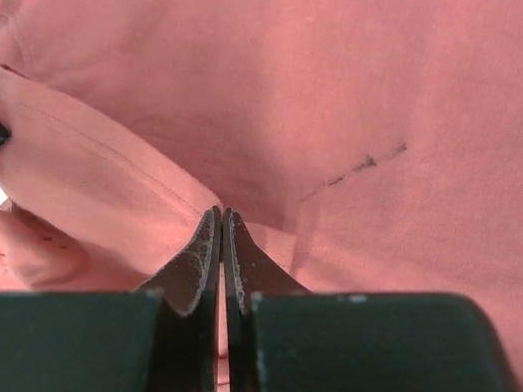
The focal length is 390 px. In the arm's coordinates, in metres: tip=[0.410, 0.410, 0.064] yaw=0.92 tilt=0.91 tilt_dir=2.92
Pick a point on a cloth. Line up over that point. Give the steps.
Cloth: at (337, 83)
Where the gripper would land: (268, 203)
Error right in the image ≈ 0.033 m
Error up in the image ≈ 0.054 m
Image right, in the arm's axes = (cos(yaw), sin(yaw)) = (cos(0.92), sin(0.92)) = (0.606, 0.796)
Image up, in the arm's axes = (-sin(yaw), cos(yaw)) = (-0.796, 0.606)
Move = error right * image right + error up * image up = 0.033 * (0.606, 0.796) + 0.054 * (-0.796, 0.606) = (-0.023, 0.059) m
Target = tip + move = (0.410, 0.410) + (-0.023, 0.059) = (0.387, 0.469) m
Distance to move = sqrt((-0.023)^2 + 0.059^2) = 0.063 m
Already lined up (within 0.02 m)? 0.063 >= 0.02, so no
